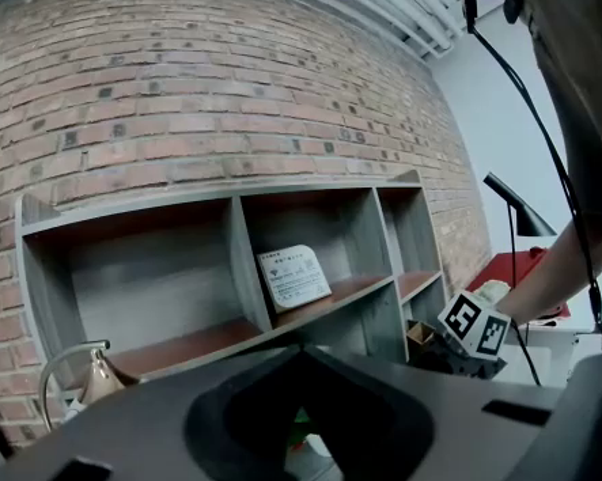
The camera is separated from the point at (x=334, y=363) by 8.5 centimetres.
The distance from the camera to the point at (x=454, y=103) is 146.3 centimetres.
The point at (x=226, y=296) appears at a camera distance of 38.6 centimetres.
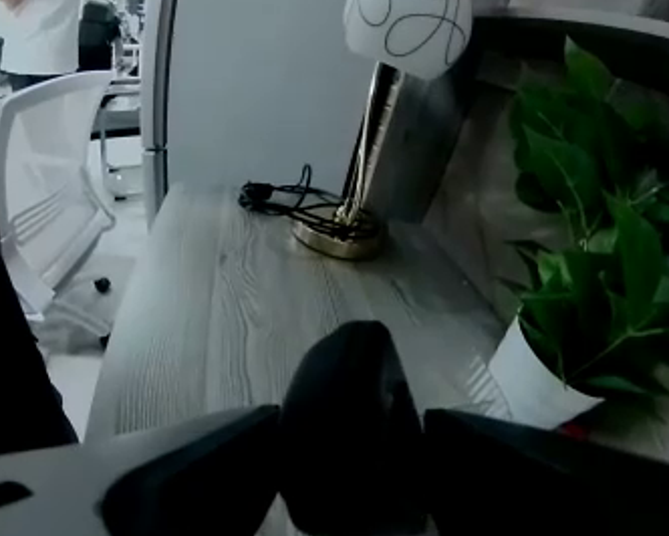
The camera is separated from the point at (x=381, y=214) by 54.8 centimetres.
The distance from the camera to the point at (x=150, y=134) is 64.2 centimetres.
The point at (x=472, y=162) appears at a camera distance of 45.1 centimetres.
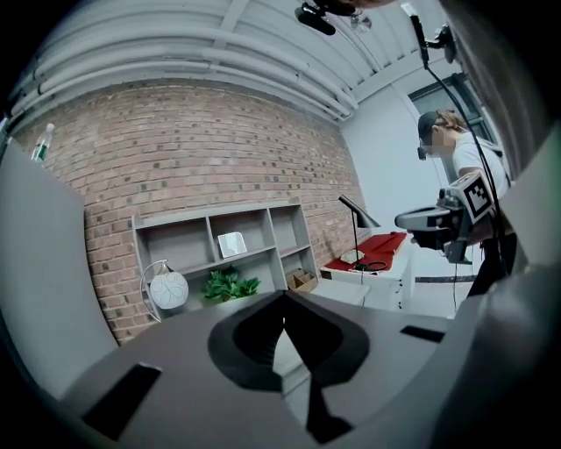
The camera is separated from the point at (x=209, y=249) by 64.0 centimetres.
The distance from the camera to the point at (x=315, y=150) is 129.4 centimetres.
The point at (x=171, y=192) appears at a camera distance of 57.4 centimetres.
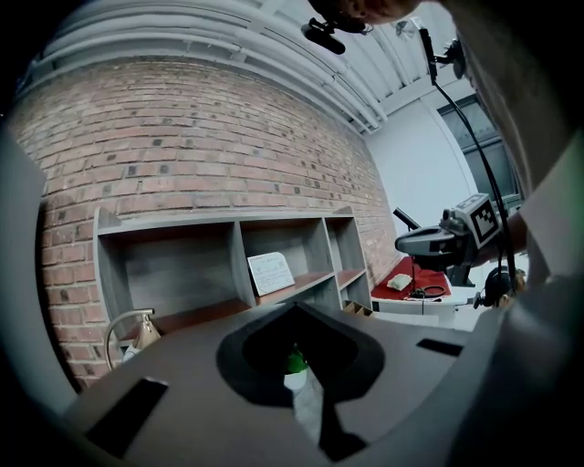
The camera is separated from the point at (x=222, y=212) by 43.2 centimetres.
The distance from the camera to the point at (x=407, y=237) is 19.6 centimetres.
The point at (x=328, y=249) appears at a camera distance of 49.2 centimetres.
